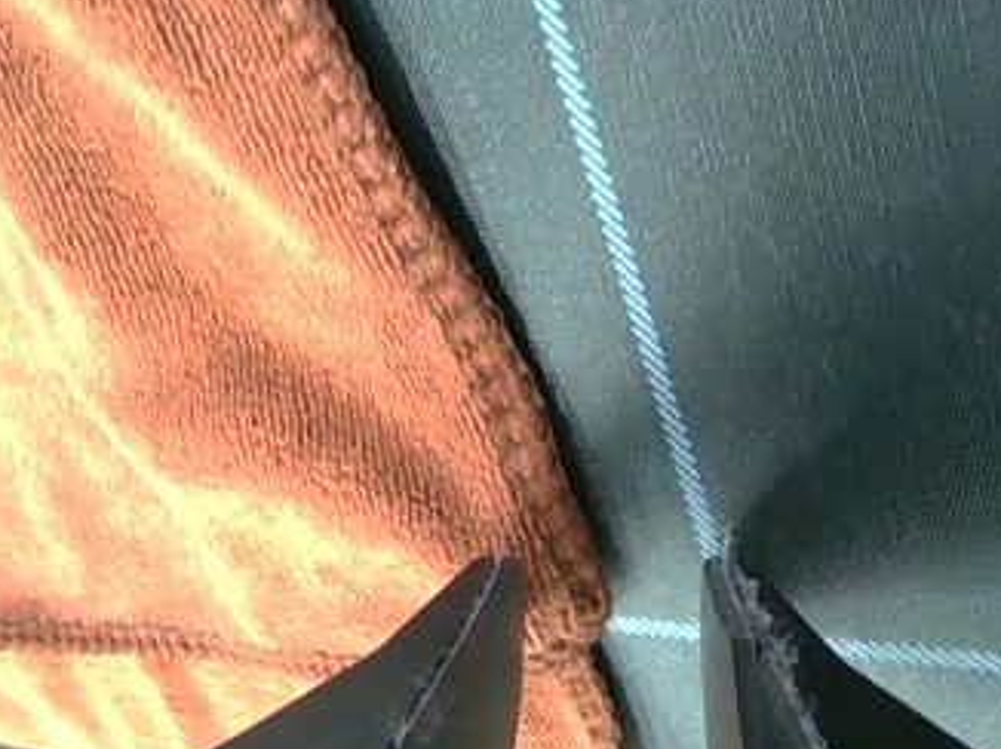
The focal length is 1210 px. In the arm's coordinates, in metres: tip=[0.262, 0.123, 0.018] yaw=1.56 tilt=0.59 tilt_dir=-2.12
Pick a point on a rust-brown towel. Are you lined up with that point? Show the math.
Rust-brown towel: at (78, 351)
Where the gripper would land: (647, 542)
Offset right in the image ≈ -0.096 m
Offset up in the image ≈ 0.005 m
Image right, in the arm's axes = (cos(yaw), sin(yaw)) = (cos(1.56), sin(1.56)) = (0.011, 1.000)
Image up, in the arm's axes = (-sin(yaw), cos(yaw)) = (-1.000, 0.011)
Move = offset right × image right + offset up × image up = -0.096 × (0.011, 1.000) + 0.005 × (-1.000, 0.011) = (-0.006, -0.096) m
Target = tip + move = (0.262, 0.123) + (-0.006, -0.096) = (0.256, 0.027) m
Distance to move = √((-0.006)² + (-0.096)²) = 0.096 m
Lined up (within 0.02 m)? 0.096 ≥ 0.02, so no
